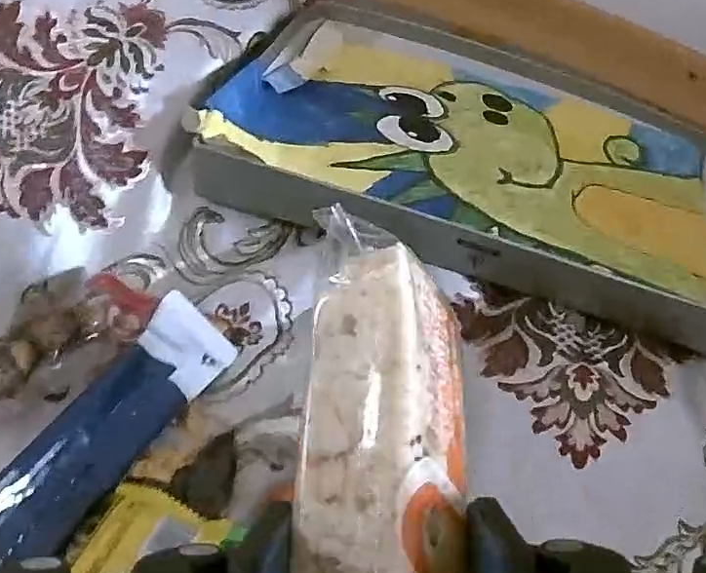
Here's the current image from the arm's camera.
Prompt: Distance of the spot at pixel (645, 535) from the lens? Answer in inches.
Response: 12.5 inches

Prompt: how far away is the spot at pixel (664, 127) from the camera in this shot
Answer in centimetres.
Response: 55.0 centimetres

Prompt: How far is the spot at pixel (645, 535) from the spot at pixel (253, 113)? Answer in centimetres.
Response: 33.3 centimetres

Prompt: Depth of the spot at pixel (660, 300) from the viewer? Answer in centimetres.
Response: 36.8 centimetres

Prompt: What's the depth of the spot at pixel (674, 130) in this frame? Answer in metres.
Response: 0.547 metres

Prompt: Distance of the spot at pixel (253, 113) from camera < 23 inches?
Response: yes

